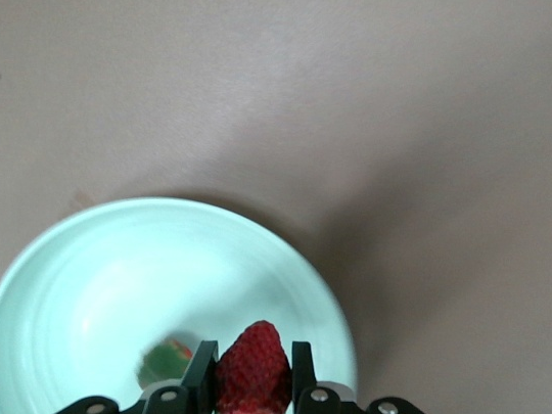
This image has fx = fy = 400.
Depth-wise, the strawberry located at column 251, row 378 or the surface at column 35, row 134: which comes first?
strawberry located at column 251, row 378

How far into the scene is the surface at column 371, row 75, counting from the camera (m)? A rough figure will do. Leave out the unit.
0.21

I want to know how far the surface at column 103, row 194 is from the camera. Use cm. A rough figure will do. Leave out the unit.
22

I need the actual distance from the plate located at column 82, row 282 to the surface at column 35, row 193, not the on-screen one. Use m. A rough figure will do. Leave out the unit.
0.06

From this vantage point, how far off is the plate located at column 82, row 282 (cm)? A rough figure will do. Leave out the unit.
22

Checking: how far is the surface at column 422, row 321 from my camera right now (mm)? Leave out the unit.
229

